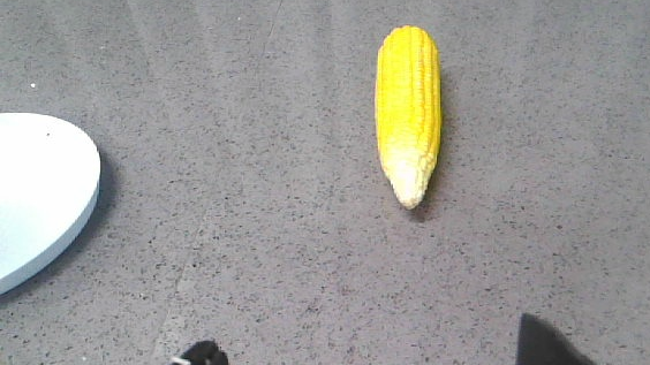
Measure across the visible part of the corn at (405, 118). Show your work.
True span ≈ 4.5 cm
Endpoints: (376, 118), (440, 118)
Span in the image = 440 − 376 = 64 px
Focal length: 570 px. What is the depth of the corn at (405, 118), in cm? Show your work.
Distance from the camera = focal length × true span / span in the image = 570 × 4.5 / 64 = 40.1 cm
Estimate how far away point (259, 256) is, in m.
0.357
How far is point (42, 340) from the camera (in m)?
0.318
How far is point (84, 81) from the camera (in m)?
0.499
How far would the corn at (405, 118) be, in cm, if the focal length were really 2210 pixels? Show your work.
Distance from the camera = focal length × true span / span in the image = 2210 × 4.5 / 64 = 155.4 cm
